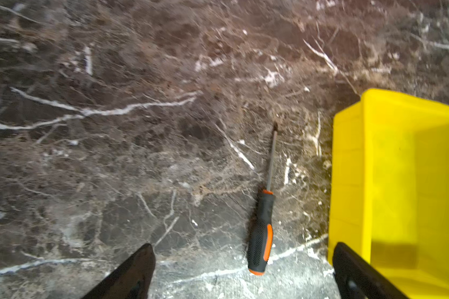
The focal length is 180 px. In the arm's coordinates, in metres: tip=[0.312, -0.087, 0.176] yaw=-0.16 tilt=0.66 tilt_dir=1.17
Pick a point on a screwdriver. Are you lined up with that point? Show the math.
Screwdriver: at (260, 240)
Where the gripper would land if lowered straight down: (220, 210)
Offset right in the image ~ 0.050 m
Offset up in the image ~ -0.031 m
Image right, in the arm's axes = (cos(yaw), sin(yaw)) = (cos(-0.16), sin(-0.16)) = (0.987, -0.159)
Image up, in the arm's axes = (-sin(yaw), cos(yaw)) = (0.159, 0.987)
Move = offset right * image right + offset up * image up = 0.050 * (0.987, -0.159) + (-0.031) * (0.159, 0.987) = (0.044, -0.039) m
New position = tip + move = (0.312, -0.087) + (0.044, -0.039) = (0.356, -0.126) m
Length of the move = sqrt(0.044**2 + (-0.039)**2) = 0.059 m
Lined up (within 0.02 m)? 0.059 >= 0.02, so no
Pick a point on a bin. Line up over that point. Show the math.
Bin: at (406, 209)
Where the gripper would land if lowered straight down: (220, 210)
Offset right in the image ~ 0.306 m
Offset up in the image ~ -0.005 m
Image right, in the arm's axes = (cos(yaw), sin(yaw)) = (cos(-0.16), sin(-0.16)) = (0.987, -0.159)
Image up, in the arm's axes = (-sin(yaw), cos(yaw)) = (0.159, 0.987)
Move = offset right * image right + offset up * image up = 0.306 * (0.987, -0.159) + (-0.005) * (0.159, 0.987) = (0.301, -0.054) m
New position = tip + move = (0.312, -0.087) + (0.301, -0.054) = (0.613, -0.141) m
Length of the move = sqrt(0.301**2 + (-0.054)**2) = 0.306 m
Lined up before moving (within 0.02 m)? 0.306 >= 0.02, so no
